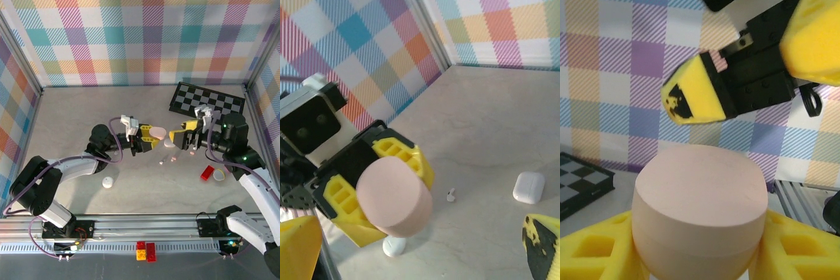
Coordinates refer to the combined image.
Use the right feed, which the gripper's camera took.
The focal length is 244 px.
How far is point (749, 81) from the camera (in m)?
0.203
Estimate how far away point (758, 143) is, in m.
0.687
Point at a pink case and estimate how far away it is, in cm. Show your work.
Location: (700, 209)
Opposite edges: (632, 212), (766, 212)
Size in pixels = 766 - 632 = 134 px
True size ~ 3.5 cm
Distance = focal length * true size / size in pixels = 244 * 3.5 / 134 = 6.4 cm
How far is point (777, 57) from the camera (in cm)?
18.1
